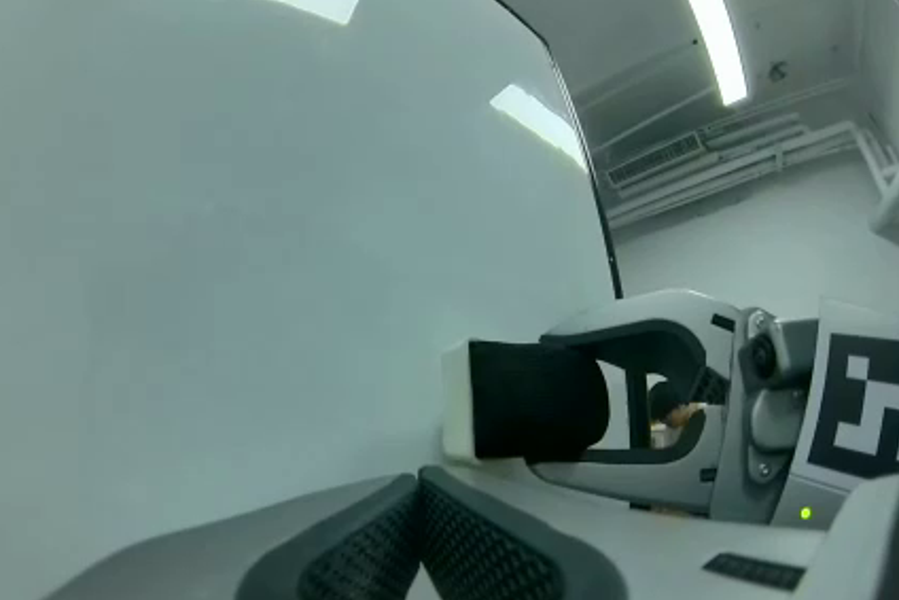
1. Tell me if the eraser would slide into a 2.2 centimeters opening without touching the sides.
No.
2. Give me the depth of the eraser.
~14.2 centimeters.
